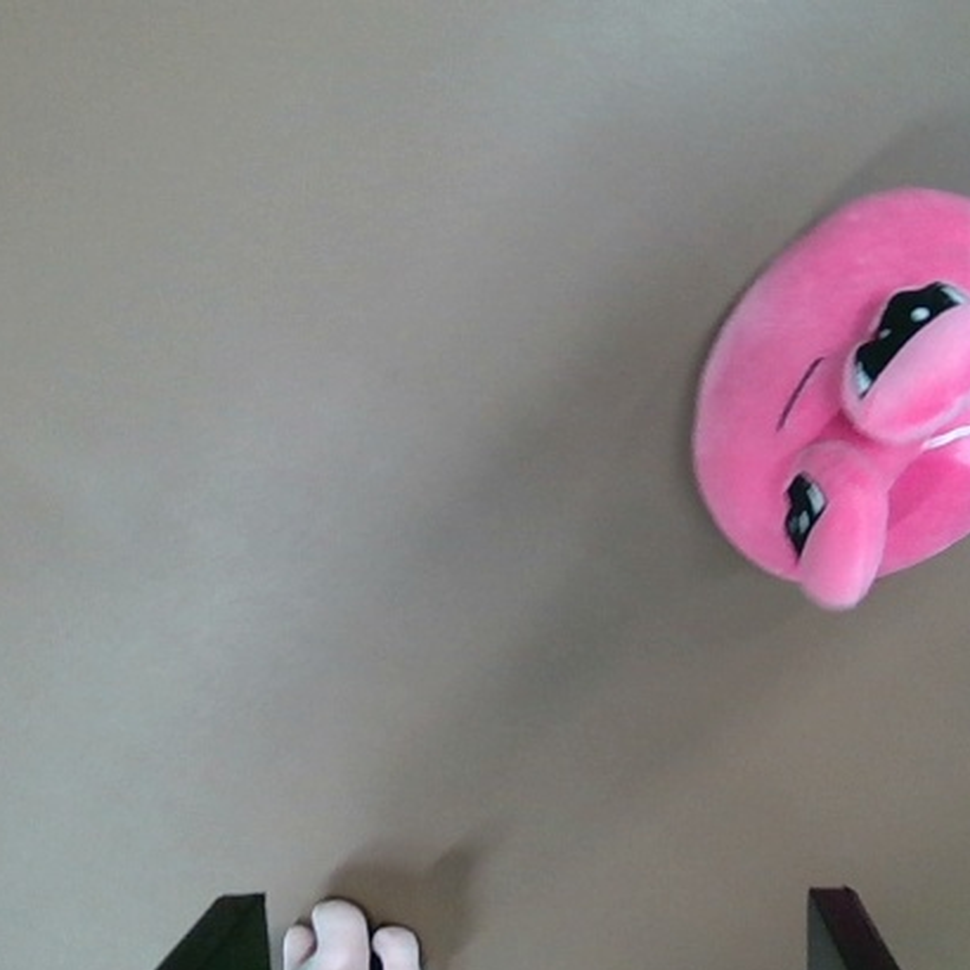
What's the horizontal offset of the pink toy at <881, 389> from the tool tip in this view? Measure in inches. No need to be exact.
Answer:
Right: 4 inches
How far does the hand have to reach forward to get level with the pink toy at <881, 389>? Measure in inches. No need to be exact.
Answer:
About 7 inches
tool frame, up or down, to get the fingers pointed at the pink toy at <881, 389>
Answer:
Up
